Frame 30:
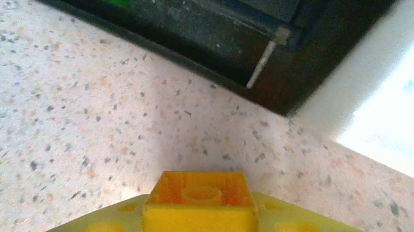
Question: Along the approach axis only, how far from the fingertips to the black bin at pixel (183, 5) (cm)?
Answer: Approx. 0.5 centimetres.

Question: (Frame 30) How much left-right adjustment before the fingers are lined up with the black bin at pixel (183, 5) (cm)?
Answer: Roughly 0.5 centimetres left.

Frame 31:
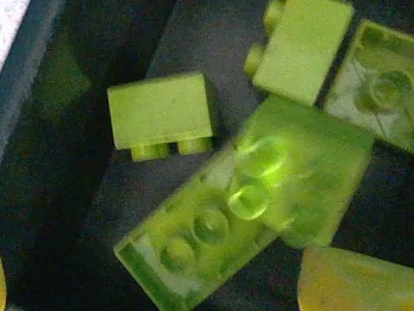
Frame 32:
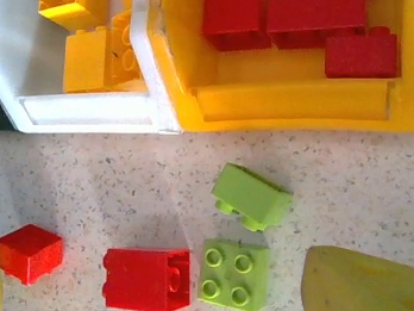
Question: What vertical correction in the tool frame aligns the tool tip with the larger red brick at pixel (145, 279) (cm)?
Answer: About 12.7 centimetres down.

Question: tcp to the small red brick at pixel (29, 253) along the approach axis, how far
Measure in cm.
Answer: 14.9 centimetres or so.

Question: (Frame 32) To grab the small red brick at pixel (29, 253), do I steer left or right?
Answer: Hmm, left.

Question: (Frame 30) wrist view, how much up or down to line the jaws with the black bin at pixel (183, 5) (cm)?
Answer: Looks like 6.6 centimetres up.

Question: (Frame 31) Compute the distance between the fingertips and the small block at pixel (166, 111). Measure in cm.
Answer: 6.2 centimetres in a straight line.

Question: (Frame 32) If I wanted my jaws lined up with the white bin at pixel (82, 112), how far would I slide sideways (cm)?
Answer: Approximately 3.9 centimetres left.

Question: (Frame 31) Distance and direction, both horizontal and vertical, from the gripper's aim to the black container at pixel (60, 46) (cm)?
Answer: I'd say 2.2 centimetres left and 3.2 centimetres up.

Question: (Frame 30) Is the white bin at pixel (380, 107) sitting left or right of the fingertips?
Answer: It's right for the white bin at pixel (380, 107).

